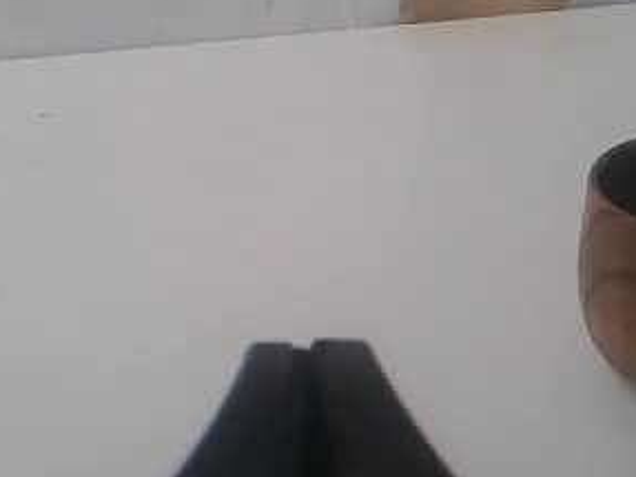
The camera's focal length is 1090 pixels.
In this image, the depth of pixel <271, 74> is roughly 0.671 meters.
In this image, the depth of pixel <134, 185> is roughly 0.567 meters.
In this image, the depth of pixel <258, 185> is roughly 0.552 meters.
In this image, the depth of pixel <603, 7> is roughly 0.703 meters.
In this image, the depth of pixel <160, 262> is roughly 0.500 meters.
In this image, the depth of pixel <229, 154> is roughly 0.584 meters.
